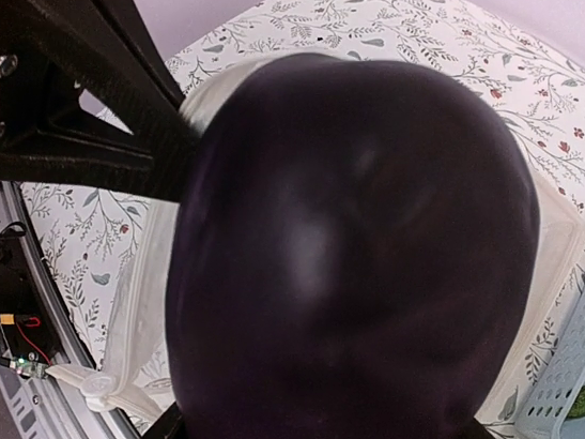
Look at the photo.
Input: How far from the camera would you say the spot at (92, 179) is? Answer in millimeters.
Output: 90 mm.
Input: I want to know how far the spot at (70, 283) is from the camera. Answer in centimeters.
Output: 34.8 cm.
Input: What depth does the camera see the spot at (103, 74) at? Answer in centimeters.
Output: 7.2 cm.
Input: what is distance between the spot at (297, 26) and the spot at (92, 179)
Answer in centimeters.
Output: 47.9 cm.
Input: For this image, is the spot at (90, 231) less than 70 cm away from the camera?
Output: Yes.
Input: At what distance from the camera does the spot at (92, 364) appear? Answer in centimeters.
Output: 30.8 cm.
